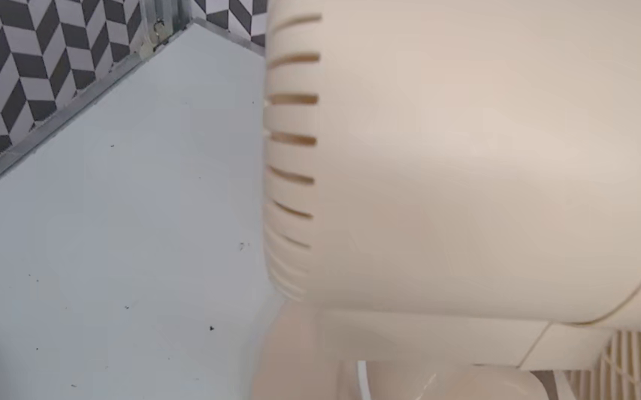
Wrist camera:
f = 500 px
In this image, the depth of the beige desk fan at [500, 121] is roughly 11cm.
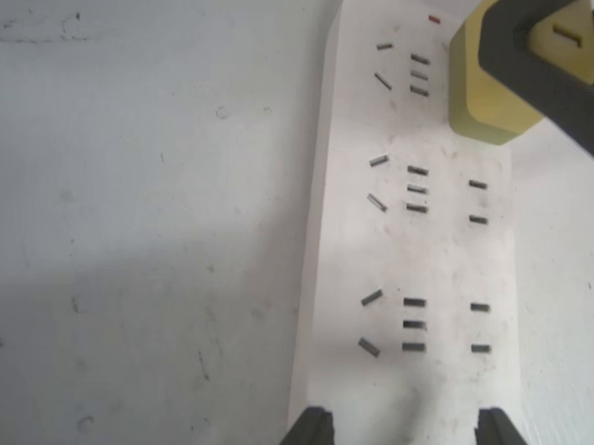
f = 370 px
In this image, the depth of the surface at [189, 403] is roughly 12cm.
